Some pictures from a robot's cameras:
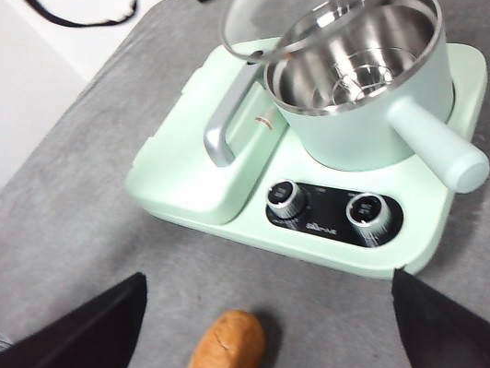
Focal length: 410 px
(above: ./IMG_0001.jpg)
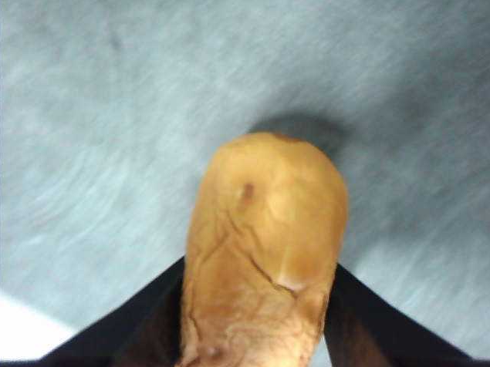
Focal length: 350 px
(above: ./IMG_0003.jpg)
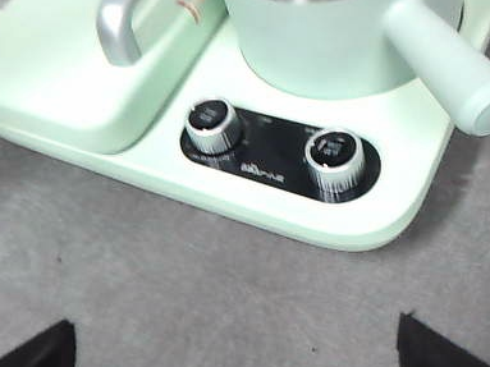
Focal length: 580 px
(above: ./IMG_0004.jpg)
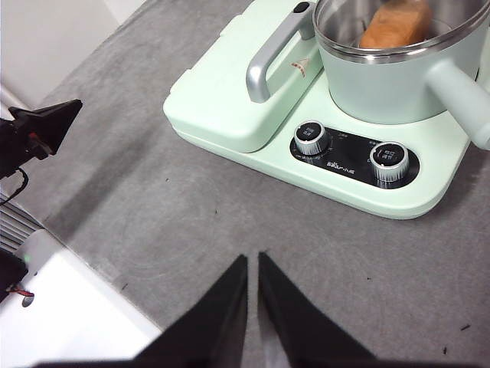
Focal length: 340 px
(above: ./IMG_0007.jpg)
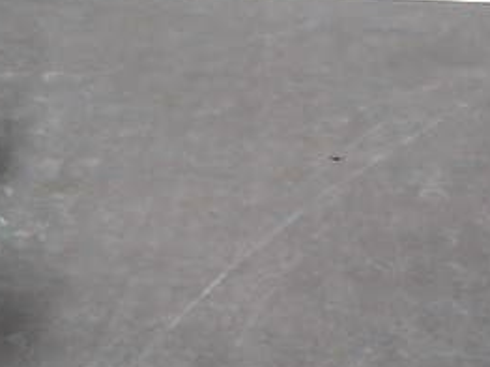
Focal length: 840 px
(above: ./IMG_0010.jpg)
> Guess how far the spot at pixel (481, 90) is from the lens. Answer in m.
Looks like 0.541 metres.
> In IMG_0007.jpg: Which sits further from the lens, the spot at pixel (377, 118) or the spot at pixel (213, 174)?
The spot at pixel (213, 174) is more distant.
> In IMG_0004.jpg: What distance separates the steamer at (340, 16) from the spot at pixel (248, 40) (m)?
approx 0.078 metres
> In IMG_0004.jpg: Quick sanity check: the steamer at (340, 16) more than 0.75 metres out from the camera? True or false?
False.
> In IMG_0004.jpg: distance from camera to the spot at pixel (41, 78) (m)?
That's 0.401 metres.
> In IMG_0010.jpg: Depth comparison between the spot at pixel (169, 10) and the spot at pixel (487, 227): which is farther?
The spot at pixel (169, 10) lies farther out.
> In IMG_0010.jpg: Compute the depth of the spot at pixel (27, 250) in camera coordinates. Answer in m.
Roughly 0.361 metres.
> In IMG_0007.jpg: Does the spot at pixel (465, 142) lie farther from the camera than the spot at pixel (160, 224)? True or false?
False.
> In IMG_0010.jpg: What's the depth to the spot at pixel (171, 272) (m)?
Somewhere near 0.352 metres.
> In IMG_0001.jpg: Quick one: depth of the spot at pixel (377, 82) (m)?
It's roughly 0.377 metres from the lens.
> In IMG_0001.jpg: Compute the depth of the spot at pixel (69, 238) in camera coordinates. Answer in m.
Roughly 0.641 metres from the viewpoint.
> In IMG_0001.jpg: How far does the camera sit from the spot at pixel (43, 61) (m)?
1.439 metres from the camera.
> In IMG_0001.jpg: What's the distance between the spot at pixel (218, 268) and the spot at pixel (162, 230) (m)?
It's about 0.121 metres.
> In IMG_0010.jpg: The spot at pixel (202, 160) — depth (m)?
Maybe 0.441 metres.
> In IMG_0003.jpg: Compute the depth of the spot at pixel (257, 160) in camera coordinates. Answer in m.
I'd estimate 0.097 metres.
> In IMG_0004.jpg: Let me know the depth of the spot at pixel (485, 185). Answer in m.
Maybe 0.377 metres.
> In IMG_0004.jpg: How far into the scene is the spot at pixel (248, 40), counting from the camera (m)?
Looks like 0.374 metres.
